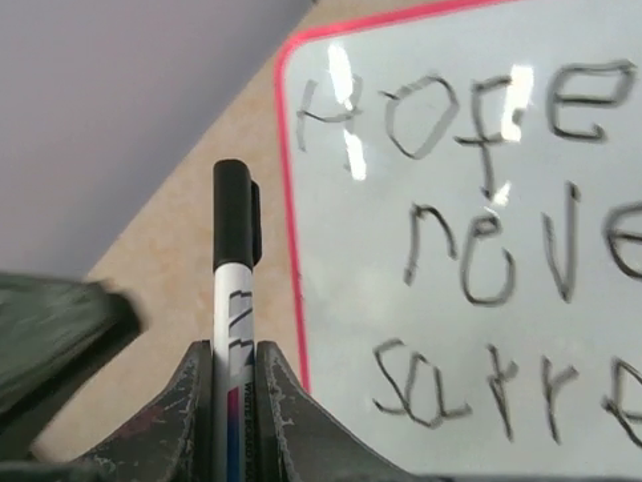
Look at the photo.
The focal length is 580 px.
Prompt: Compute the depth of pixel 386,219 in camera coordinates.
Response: 32.6 cm

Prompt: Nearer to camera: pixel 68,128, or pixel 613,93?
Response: Pixel 613,93

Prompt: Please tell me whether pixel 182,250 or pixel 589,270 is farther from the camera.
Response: Pixel 182,250

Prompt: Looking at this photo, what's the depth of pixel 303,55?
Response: 33.2 cm

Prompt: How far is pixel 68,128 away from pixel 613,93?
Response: 59.9 cm

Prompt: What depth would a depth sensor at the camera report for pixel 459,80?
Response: 28.8 cm

